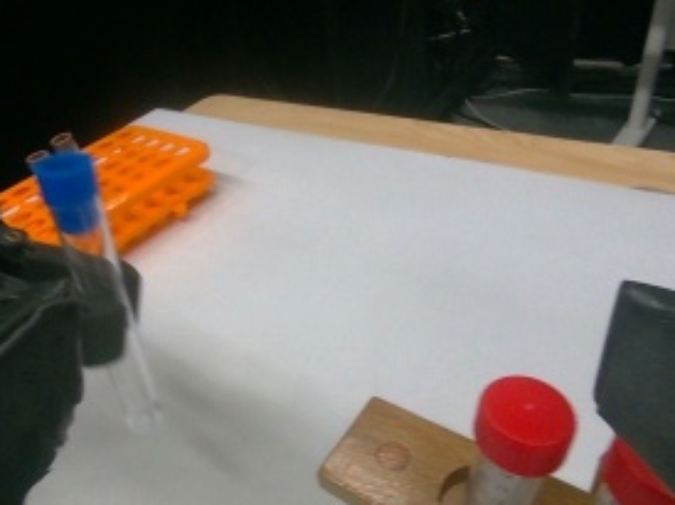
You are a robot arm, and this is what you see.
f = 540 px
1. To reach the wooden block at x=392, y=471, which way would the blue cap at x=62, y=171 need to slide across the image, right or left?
Right.
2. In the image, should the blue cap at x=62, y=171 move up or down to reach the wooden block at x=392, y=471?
Down.
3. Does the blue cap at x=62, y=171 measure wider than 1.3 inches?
No.
